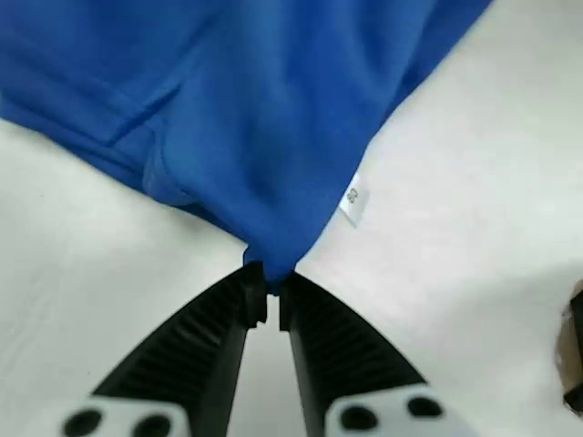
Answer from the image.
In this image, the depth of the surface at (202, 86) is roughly 15.3 centimeters.
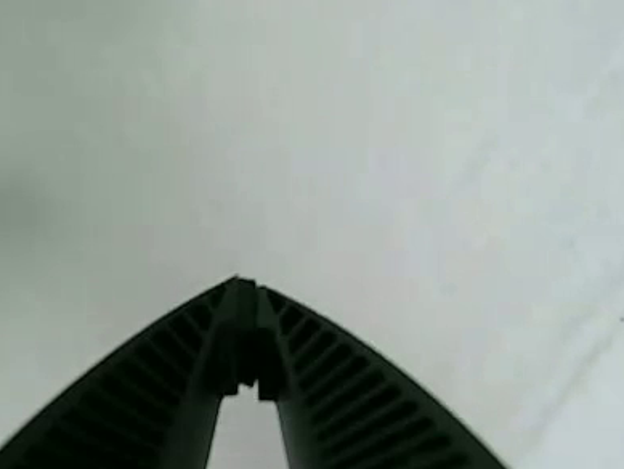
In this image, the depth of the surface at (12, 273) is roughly 18.5 centimeters.
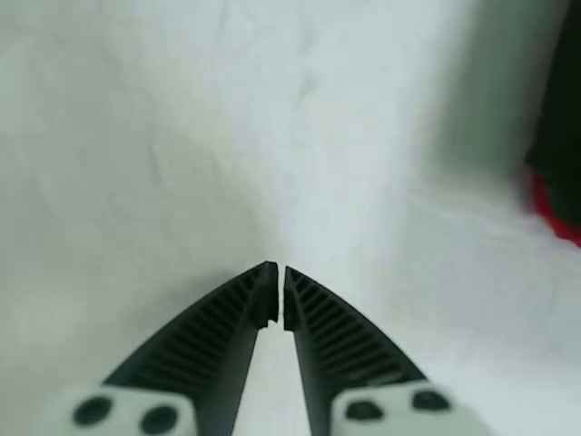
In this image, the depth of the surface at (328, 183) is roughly 13.7 centimeters.
